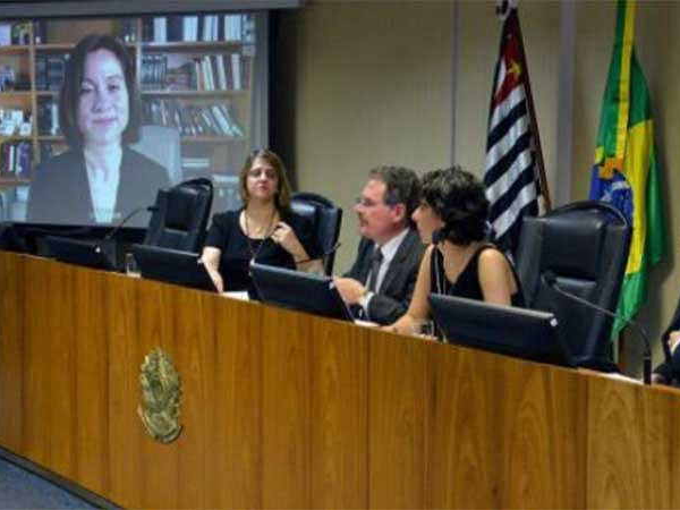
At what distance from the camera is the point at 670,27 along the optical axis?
4990 millimetres

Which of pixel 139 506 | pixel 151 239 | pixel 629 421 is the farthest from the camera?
pixel 151 239

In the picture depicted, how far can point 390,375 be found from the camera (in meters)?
2.77

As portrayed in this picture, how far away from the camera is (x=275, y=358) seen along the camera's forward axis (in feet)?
10.4

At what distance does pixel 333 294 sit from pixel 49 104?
15.0ft

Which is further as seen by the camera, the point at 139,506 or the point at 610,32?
the point at 610,32

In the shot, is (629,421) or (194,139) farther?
(194,139)

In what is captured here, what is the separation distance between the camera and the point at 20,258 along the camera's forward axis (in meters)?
4.39

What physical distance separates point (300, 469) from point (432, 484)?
1.72 ft

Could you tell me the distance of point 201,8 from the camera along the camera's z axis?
659 centimetres

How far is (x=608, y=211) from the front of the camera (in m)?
3.60

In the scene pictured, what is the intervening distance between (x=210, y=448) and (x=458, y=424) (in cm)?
106

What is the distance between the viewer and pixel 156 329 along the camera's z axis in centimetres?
366

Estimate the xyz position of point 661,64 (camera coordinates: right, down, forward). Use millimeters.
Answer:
(1259, -748, 5033)

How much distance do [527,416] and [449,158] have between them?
3.71 meters

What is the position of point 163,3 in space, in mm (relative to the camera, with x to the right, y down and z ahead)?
(-924, -1317, 6665)

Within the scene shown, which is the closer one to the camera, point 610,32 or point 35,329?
point 35,329

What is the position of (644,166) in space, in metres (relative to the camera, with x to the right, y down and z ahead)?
(1.18, -0.35, 4.98)

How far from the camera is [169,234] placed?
16.9ft

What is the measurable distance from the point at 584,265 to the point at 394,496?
114 centimetres

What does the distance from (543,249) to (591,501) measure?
5.01ft

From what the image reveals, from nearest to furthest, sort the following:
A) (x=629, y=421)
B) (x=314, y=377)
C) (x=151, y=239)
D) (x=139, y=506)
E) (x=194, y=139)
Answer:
(x=629, y=421) → (x=314, y=377) → (x=139, y=506) → (x=151, y=239) → (x=194, y=139)

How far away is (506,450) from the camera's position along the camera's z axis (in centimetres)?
246
